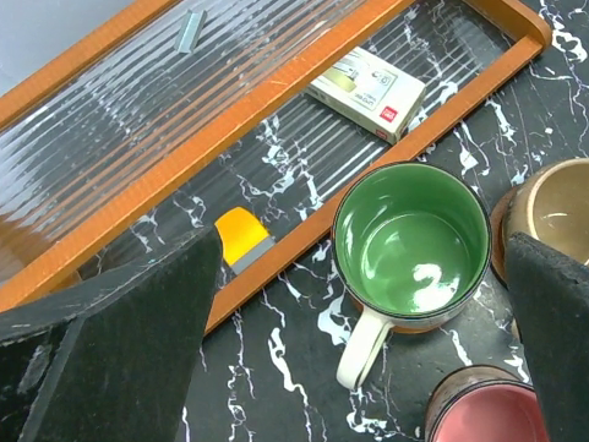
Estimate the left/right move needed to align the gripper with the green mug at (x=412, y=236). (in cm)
Right: 3.9 centimeters
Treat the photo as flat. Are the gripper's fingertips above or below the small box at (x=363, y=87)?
Below
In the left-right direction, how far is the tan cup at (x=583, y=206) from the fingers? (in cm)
Right: 17.3 centimeters
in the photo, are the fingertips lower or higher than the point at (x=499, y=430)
Higher
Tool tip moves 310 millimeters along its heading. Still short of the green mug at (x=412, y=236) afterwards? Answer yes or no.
No
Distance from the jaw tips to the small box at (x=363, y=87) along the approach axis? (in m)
0.262 meters
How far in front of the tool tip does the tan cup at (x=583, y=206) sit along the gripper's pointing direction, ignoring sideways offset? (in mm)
148 millimeters
